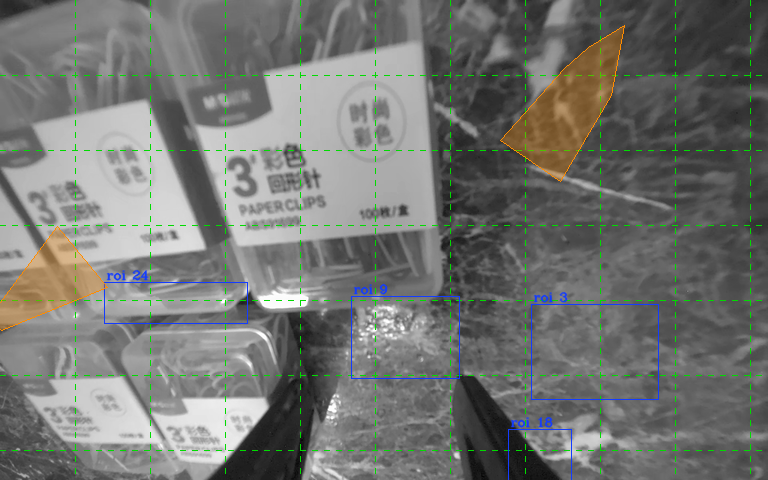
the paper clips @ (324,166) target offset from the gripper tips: 0.013 metres left; 0.075 metres up; 0.006 metres back
